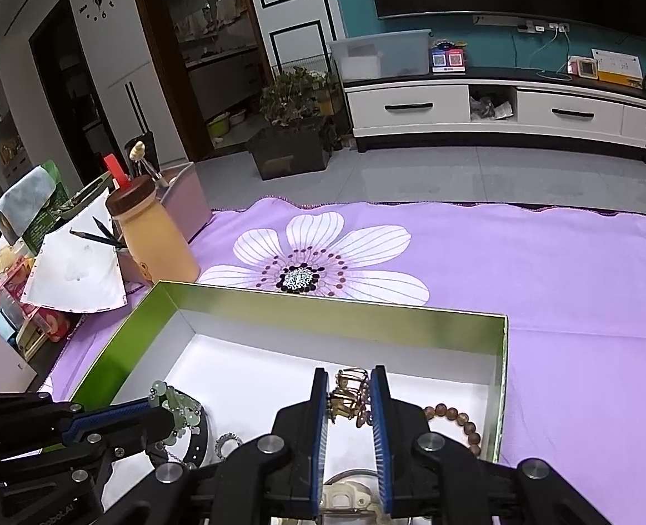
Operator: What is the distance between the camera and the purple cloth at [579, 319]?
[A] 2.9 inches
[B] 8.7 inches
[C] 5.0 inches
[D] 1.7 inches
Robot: B
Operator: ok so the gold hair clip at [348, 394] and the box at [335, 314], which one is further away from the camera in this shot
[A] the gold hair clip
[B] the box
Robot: B
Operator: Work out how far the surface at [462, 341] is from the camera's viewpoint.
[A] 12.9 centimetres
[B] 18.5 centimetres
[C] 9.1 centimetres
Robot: B
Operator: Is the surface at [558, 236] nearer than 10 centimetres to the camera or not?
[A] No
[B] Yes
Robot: A
